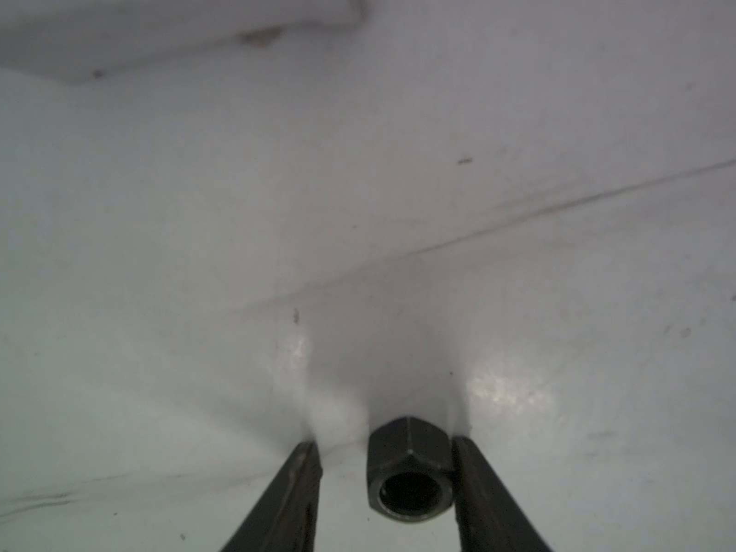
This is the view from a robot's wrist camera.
1. If I'm looking through this camera, how far away is point (x=33, y=121), in m? Round it. Leave out the unit.
0.06
2. For this image, determine the depth of point (x=681, y=227). Answer in m. Round it. Leave out the unit.
0.06
3. Estimate how far from the lens point (x=281, y=214) is. Answer in m. Round it. Leave out the unit.
0.07
4. How far off is point (x=369, y=316) from whoever took this picture, in m? Round it. Leave out the unit.
0.08
5. Please tell me whether point (x=520, y=410) or point (x=668, y=204) is farther from the camera.
point (x=520, y=410)
6. Determine whether point (x=591, y=198) is positioned at a distance of less than 0.09 m from the camera. (Y/N)
Y
